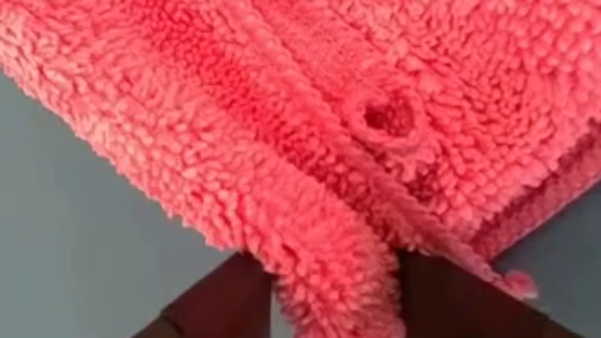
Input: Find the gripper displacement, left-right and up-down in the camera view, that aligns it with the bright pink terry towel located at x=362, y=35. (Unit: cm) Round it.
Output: right: 0; up: 4
